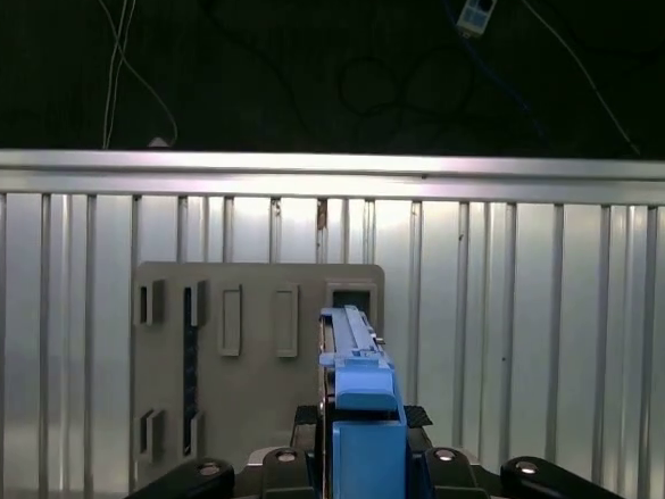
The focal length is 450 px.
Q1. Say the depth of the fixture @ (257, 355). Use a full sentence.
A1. The fixture @ (257, 355) sits 37.5 cm from the camera.

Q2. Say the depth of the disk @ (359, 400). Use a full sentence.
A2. The disk @ (359, 400) sits 12.8 cm from the camera.

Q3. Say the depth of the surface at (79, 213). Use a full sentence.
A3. The surface at (79, 213) sits 38.6 cm from the camera.

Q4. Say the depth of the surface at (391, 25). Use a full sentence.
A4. The surface at (391, 25) sits 121.7 cm from the camera.

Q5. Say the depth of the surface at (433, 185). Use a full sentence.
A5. The surface at (433, 185) sits 38.3 cm from the camera.

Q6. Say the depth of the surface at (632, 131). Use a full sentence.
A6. The surface at (632, 131) sits 122.0 cm from the camera.

